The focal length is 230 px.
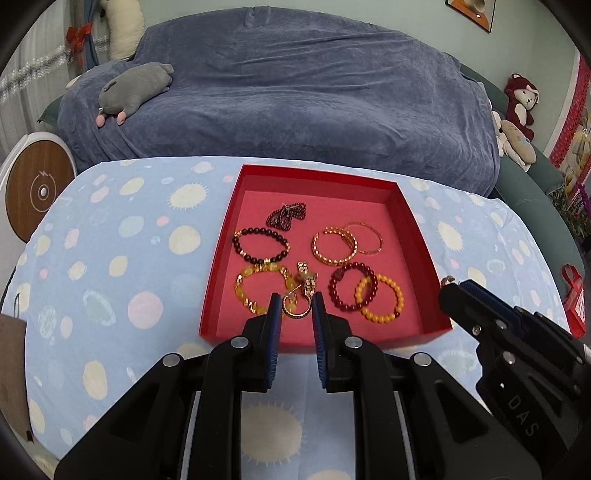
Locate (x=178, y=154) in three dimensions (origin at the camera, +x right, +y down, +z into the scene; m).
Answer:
(-0.450, -0.326, 0.744)

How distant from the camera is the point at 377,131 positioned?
0.761m

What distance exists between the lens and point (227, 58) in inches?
33.90

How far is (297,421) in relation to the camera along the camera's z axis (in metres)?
0.159

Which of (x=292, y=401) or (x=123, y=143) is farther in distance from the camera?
(x=123, y=143)

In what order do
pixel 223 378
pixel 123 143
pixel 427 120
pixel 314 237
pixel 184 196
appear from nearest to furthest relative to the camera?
pixel 223 378 < pixel 314 237 < pixel 184 196 < pixel 123 143 < pixel 427 120

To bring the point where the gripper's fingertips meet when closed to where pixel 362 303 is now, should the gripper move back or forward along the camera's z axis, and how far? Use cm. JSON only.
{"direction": "forward", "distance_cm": 10.2}

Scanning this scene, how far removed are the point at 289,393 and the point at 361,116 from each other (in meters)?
0.912

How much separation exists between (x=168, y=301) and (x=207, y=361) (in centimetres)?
19.5

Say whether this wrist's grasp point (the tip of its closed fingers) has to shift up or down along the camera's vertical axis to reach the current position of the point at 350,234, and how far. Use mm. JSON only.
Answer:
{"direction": "up", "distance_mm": 42}

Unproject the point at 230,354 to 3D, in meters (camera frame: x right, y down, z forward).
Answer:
(-0.022, 0.038, 0.067)

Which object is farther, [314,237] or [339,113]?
[339,113]

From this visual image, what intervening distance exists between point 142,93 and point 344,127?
89.9 centimetres

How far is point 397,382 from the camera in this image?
0.063 meters

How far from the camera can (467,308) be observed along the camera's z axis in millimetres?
91

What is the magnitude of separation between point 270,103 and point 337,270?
74.5 centimetres

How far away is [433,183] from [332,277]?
36.7cm

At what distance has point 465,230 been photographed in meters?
0.356

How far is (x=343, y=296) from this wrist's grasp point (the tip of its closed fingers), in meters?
0.134

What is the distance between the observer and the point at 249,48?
2.739 ft

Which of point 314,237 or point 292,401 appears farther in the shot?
point 314,237

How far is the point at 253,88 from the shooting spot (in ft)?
2.860

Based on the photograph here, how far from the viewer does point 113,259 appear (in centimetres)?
23.8

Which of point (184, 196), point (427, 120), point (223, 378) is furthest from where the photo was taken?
point (427, 120)

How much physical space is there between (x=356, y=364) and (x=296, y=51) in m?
1.251

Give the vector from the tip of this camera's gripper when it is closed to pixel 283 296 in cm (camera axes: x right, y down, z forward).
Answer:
(-1.3, 2.6, 11.0)

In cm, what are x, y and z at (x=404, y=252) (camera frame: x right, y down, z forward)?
(15.3, 1.7, 29.4)
